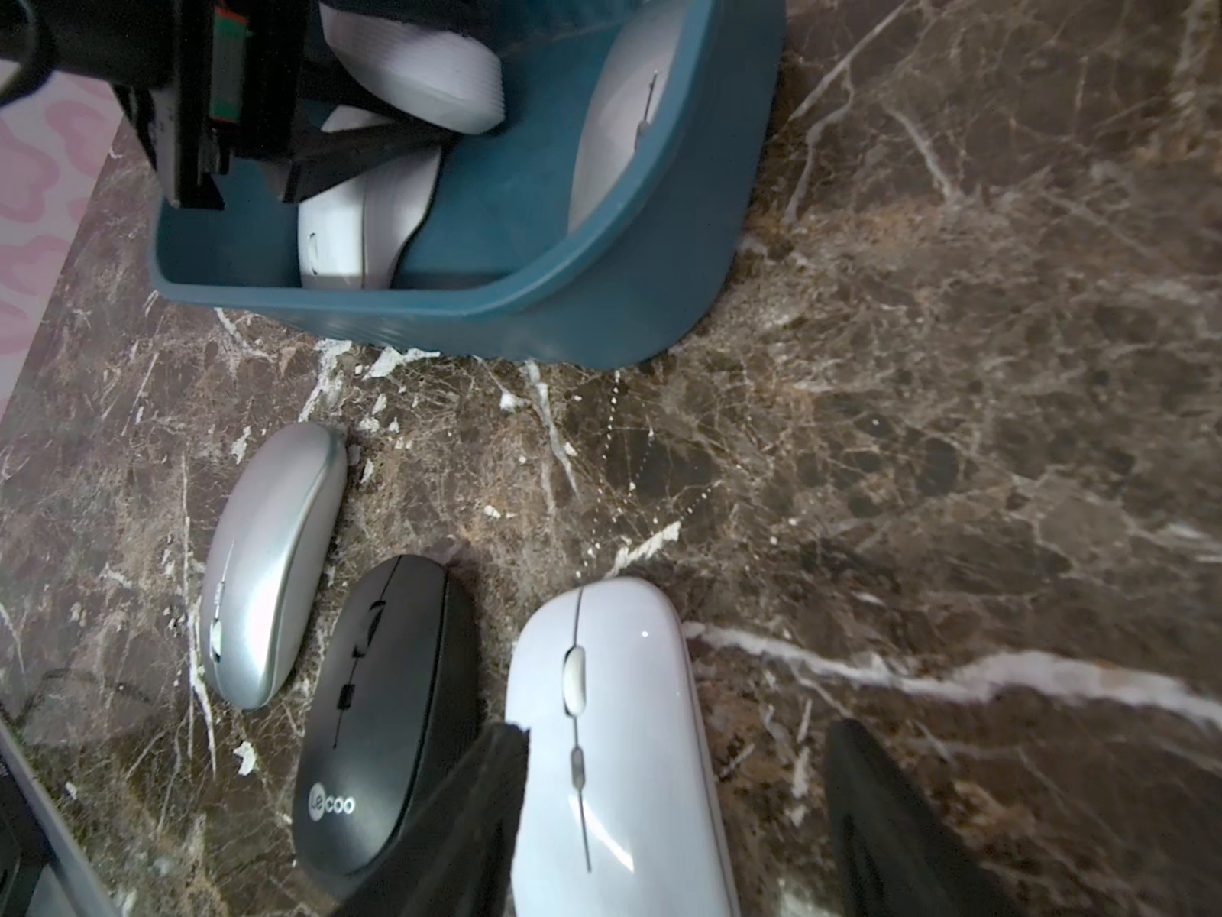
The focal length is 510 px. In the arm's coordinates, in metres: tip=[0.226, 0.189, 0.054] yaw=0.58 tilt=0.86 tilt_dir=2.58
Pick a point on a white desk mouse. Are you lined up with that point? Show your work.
White desk mouse: pixel (612, 756)
Where the gripper would land if lowered straight down: (744, 718)
Gap right in the image: about -0.026 m
Gap up in the image: about -0.007 m
Image right, in the arm's axes = (cos(yaw), sin(yaw)) = (cos(0.58), sin(0.58)) = (0.836, 0.548)
Image up, in the arm's axes = (-sin(yaw), cos(yaw)) = (-0.548, 0.836)
Move = gap right * image right + gap up * image up = -0.026 * (0.836, 0.548) + (-0.007) * (-0.548, 0.836) = (-0.018, -0.020) m
Goal = tip + move = (0.226, 0.189) + (-0.018, -0.020) = (0.208, 0.169) m
Distance to move = sqrt((-0.018)^2 + (-0.020)^2) = 0.027 m
Lined up (within 0.02 m)? 0.027 >= 0.02, so no
